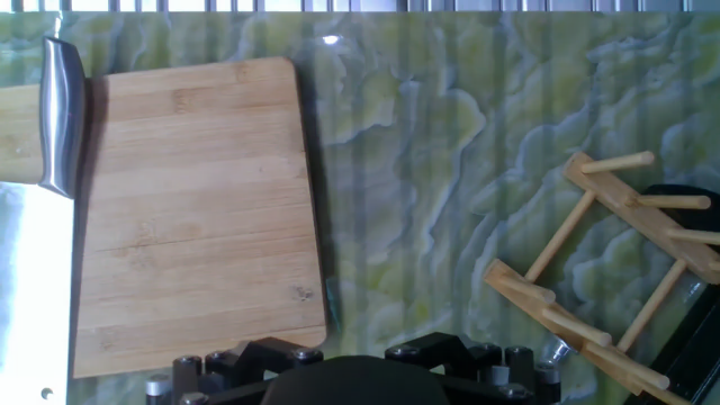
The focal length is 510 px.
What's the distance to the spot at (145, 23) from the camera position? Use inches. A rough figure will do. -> 17
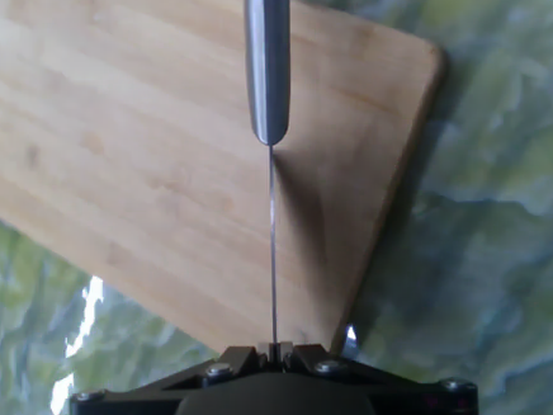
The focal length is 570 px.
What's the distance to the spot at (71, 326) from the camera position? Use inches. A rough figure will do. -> 19
